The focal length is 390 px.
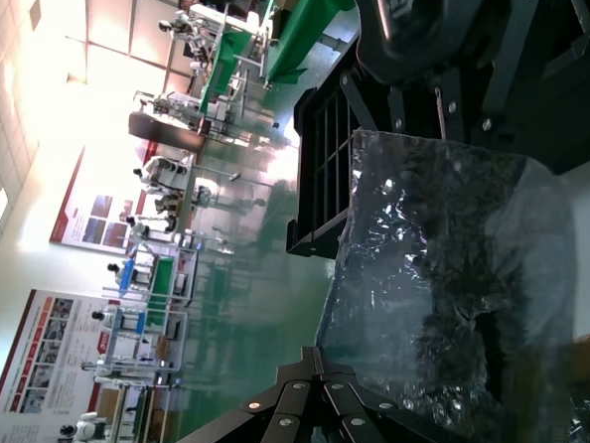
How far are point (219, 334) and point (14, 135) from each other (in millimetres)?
4981

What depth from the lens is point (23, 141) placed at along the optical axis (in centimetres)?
675.1

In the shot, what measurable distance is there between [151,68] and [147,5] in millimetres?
1234

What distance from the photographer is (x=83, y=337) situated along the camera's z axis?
262.58 inches

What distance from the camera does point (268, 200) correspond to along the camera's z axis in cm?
400.1

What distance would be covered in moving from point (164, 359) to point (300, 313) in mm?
4588

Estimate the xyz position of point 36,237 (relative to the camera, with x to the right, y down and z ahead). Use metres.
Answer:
(-4.669, 0.295, 7.002)

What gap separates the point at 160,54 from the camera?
7810 millimetres

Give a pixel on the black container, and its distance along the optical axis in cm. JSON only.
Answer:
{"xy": [325, 170], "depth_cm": 65.6}

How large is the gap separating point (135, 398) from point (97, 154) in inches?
185.24

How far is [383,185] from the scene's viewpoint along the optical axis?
0.211 metres

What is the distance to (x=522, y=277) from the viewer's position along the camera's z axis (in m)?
0.195

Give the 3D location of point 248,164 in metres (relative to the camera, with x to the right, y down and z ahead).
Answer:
(-0.600, -0.744, 5.083)

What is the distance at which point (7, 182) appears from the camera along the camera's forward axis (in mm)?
6509

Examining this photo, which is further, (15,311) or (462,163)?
(15,311)

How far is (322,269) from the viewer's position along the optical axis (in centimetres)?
260.4

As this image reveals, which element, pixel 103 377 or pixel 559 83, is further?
pixel 103 377

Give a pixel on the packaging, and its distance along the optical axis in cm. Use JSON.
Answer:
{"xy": [429, 268], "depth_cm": 19.5}

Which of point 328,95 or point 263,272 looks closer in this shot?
point 328,95
